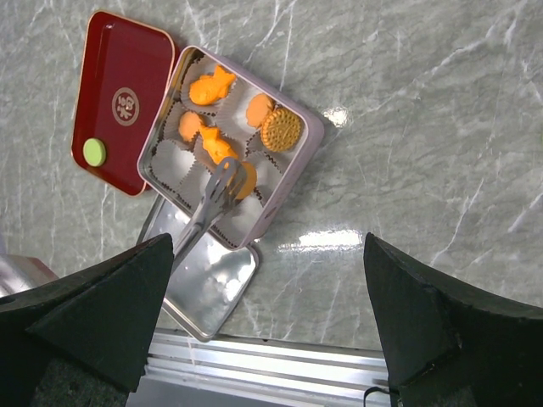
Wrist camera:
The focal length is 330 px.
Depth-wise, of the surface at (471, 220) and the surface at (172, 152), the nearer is the surface at (471, 220).
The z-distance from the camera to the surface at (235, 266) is 47 cm.
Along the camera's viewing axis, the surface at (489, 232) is 33 cm out.
